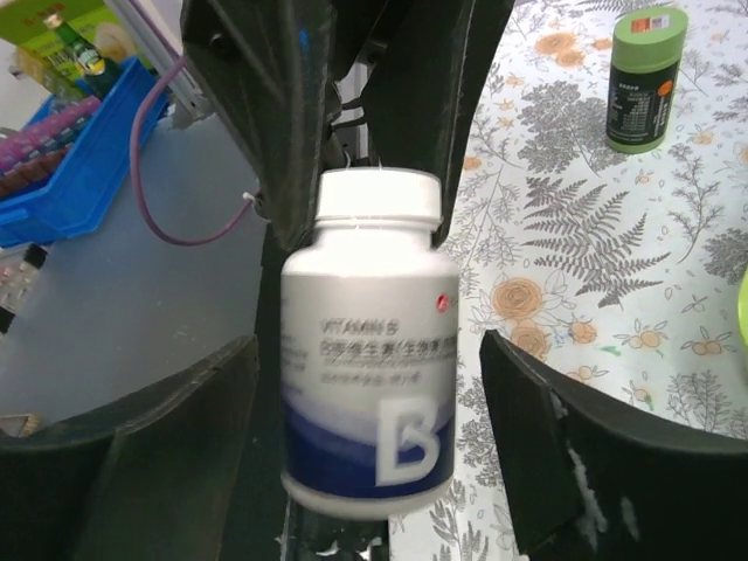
Query: Set the gripper width for the end lid located at (393, 193): how wide is it?
Result: For the end lid located at (393, 193), the width is 1.3 centimeters.
Query: Longest side of the bottle located at (369, 297) — how long?
Result: Measured end to end, the bottle located at (369, 297) is approximately 8.7 centimeters.
Query: i wonder if the bottle located at (369, 297) is wider than 3 centimeters
Return a boolean.
Result: true
Query: For this image, determine the depth of the end lid located at (393, 193).
Result: The distance from the camera to the end lid located at (393, 193) is 11.4 centimeters.
Query: Check the length of the end lid located at (393, 193).
Result: At full length, the end lid located at (393, 193) measures close to 3.2 centimeters.
Query: How far does the end lid located at (393, 193) sit from the flower-printed cloth located at (603, 257)?
Result: The distance from the flower-printed cloth located at (603, 257) to the end lid located at (393, 193) is 31.0 centimeters.
